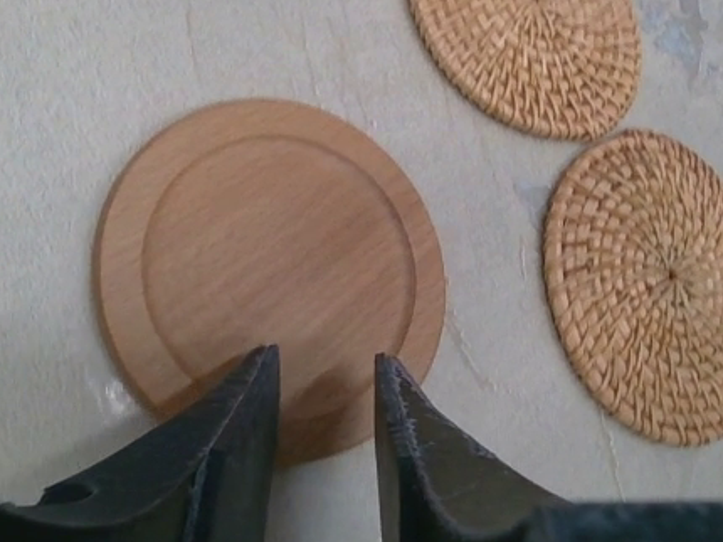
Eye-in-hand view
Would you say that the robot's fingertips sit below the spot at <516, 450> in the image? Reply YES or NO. NO.
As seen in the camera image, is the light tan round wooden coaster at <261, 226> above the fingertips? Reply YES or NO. YES.
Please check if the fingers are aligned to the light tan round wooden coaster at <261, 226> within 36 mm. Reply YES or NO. YES
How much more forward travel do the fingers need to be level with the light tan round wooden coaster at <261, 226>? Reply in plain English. Roughly 35 mm ahead of the tips.
